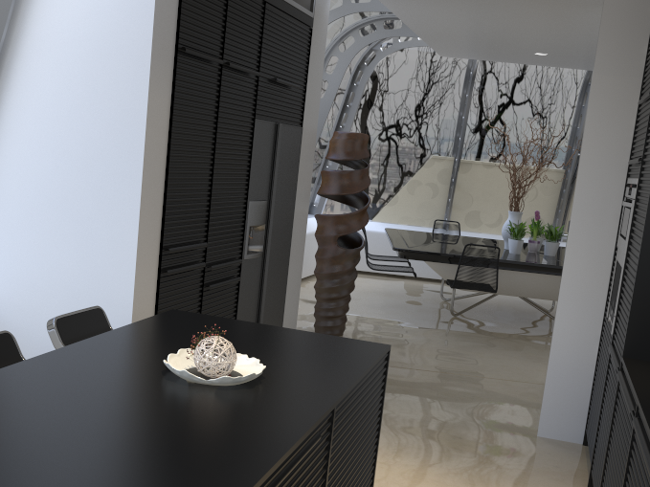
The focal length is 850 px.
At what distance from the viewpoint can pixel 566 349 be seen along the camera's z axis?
5.29 m

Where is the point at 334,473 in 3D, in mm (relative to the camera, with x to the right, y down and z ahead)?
(32, 764, 2792)

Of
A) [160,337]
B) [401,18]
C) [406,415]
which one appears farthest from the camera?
[401,18]

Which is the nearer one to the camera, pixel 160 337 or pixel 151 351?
pixel 151 351

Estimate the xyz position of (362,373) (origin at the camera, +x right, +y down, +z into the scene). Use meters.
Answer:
(0.13, 0.47, 3.03)

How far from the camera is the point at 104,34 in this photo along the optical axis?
4298 millimetres

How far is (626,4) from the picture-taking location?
5064 mm

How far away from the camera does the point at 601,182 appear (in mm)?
5166

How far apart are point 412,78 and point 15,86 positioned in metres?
7.83

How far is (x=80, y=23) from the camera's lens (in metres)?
4.33

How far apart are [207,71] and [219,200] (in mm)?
824

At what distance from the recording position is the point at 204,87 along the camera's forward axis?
4.88m

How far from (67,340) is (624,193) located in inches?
133

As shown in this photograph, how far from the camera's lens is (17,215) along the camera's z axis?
4.52 m

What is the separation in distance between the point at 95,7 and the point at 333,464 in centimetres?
273

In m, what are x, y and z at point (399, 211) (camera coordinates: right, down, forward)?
(1.07, -0.45, 12.31)

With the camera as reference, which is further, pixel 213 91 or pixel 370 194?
pixel 370 194

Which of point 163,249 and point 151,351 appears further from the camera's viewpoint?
point 163,249

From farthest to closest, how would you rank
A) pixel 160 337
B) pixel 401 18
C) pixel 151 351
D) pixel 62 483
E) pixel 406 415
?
pixel 401 18
pixel 406 415
pixel 160 337
pixel 151 351
pixel 62 483

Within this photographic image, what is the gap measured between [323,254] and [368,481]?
4169mm

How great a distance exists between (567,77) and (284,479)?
1022cm

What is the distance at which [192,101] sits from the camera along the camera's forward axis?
187 inches

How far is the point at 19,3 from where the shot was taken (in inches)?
174
